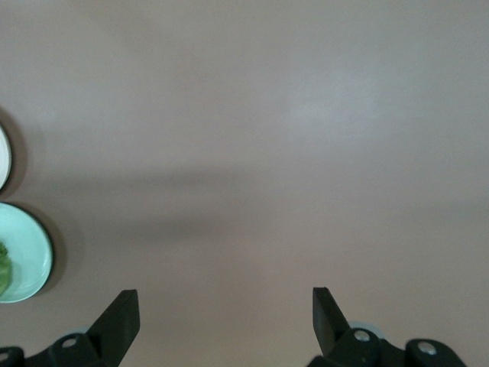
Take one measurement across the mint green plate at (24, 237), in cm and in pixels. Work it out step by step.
Real span ≈ 16.9 cm
Edge pixels: (26, 212), (26, 298)
Span in the image = 298 − 212 = 86 px
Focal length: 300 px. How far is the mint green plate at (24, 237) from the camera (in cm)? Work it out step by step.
Distance from the camera = focal length × real span / span in the image = 300 × 16.9 / 86 = 59.0 cm
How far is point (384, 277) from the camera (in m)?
0.54
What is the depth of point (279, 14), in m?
0.48
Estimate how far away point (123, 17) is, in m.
0.49
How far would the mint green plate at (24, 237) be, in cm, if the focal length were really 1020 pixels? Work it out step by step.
Distance from the camera = focal length × real span / span in the image = 1020 × 16.9 / 86 = 200.4 cm
